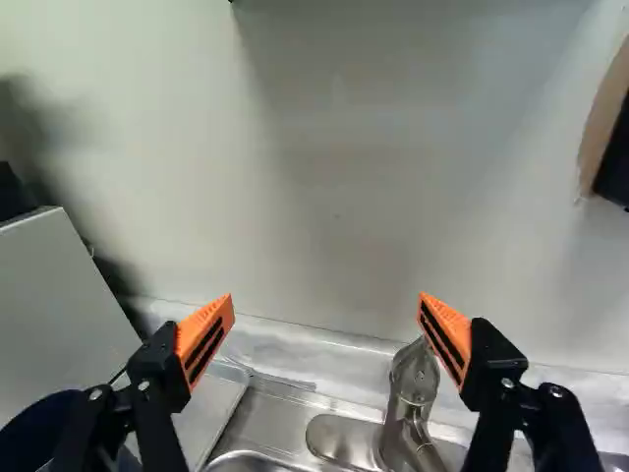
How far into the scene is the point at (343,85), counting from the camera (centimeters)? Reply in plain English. In this image, the depth of the point at (343,85) is roughly 22.6 centimeters.
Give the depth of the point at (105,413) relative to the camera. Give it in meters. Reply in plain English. The point at (105,413) sits 0.096 meters from the camera.
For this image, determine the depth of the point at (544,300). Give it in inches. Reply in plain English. Seen from the camera, the point at (544,300) lies at a depth of 10.9 inches.
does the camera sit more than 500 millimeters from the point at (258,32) No.
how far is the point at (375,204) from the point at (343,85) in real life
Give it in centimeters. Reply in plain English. Between the point at (343,85) and the point at (375,204), the distance is 12.5 centimeters.
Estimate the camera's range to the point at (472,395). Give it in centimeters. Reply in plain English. The estimated depth of the point at (472,395) from the camera is 11.4 centimeters.
